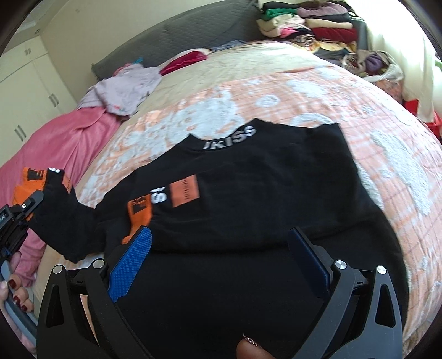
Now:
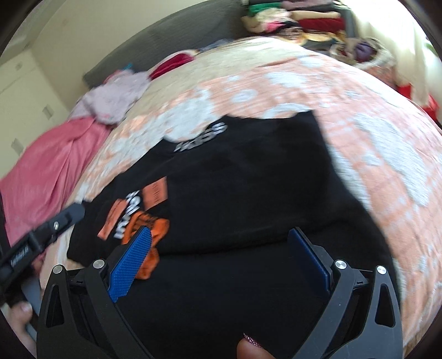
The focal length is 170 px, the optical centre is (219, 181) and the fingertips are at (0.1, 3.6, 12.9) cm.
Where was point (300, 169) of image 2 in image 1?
[331, 177]
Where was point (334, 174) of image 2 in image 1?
[360, 184]
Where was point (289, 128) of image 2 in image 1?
[318, 138]
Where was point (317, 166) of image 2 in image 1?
[345, 175]
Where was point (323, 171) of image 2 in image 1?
[351, 180]
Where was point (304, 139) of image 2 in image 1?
[334, 149]
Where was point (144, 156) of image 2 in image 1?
[168, 152]
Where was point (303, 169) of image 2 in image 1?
[333, 177]
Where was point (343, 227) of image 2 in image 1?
[365, 229]
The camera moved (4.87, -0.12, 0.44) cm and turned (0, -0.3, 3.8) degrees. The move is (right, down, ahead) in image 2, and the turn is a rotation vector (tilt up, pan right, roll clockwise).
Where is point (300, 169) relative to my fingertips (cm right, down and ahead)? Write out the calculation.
Match in image 1: (331, 177)
Lens distortion: too large to triangulate
Depth by eye: about 17.4 cm
Right of the camera: about 9.1 cm
Down from the camera: about -1.4 cm
Offset = (right, down, depth) - fingertips = (9.1, -1.4, 17.4) - (0.1, 3.6, 12.9) = (9.0, -5.0, 4.5) cm
If I closed now, would that point be between the fingertips? no
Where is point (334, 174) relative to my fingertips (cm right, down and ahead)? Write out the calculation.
Match in image 1: (360, 184)
Lens distortion: too large to triangulate
Depth by eye: about 14.5 cm
Right of the camera: about 11.8 cm
Down from the camera: about -0.6 cm
Offset = (right, down, depth) - fingertips = (11.8, -0.6, 14.5) - (0.1, 3.6, 12.9) = (11.7, -4.2, 1.6) cm
If I closed now, would that point be between the fingertips? no
